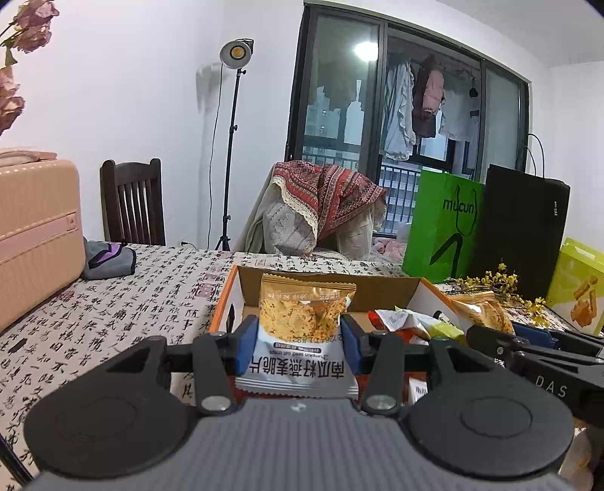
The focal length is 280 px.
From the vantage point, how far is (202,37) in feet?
4.140

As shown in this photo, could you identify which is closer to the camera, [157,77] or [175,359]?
[175,359]

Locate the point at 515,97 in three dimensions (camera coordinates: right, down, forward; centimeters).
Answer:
(215.8, -154.6, 188.7)

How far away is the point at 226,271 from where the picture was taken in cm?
59.7

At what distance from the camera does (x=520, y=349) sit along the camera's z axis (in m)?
0.125

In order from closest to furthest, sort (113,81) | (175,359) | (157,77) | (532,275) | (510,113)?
(175,359) → (532,275) → (113,81) → (157,77) → (510,113)

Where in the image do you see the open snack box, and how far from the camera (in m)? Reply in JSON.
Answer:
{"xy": [384, 284], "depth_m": 0.471}

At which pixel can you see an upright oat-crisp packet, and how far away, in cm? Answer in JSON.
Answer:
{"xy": [302, 332], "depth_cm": 14.3}

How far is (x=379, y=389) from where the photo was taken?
65 millimetres

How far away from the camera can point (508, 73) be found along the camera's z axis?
1.755m

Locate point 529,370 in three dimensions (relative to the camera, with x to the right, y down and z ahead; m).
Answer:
(0.127, 0.066, 0.107)

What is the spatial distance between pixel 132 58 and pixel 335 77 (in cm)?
159.9

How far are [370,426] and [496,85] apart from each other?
3.088m

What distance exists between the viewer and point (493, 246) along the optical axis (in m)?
0.609

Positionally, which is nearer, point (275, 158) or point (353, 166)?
point (275, 158)

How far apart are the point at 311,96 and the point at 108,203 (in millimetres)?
1711

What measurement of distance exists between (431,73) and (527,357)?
3045 millimetres

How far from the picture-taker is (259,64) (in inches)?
63.44

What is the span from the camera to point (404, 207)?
3700 mm
